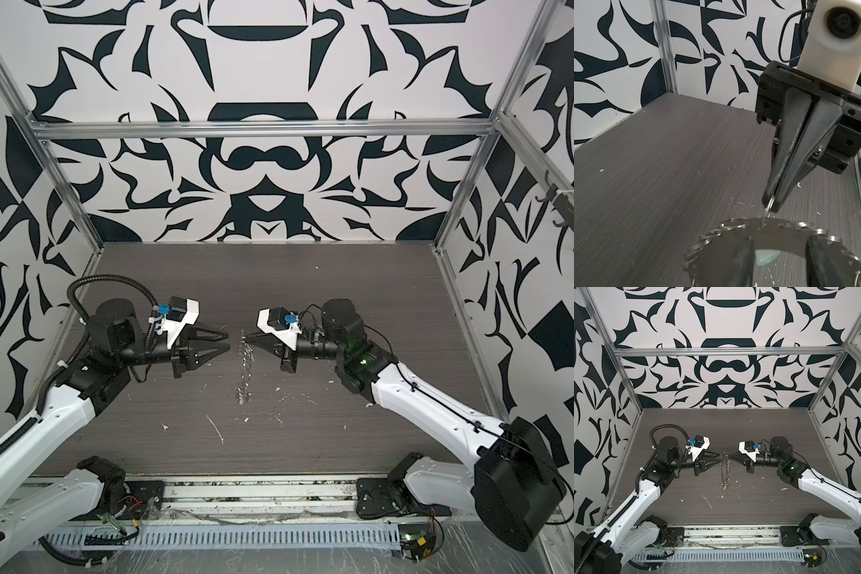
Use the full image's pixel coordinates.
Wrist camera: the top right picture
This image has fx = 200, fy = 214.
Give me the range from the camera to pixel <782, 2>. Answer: about 582 millimetres
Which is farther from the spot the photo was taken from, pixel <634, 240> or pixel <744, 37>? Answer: pixel <744, 37>
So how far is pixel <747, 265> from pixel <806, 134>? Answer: about 83 millimetres
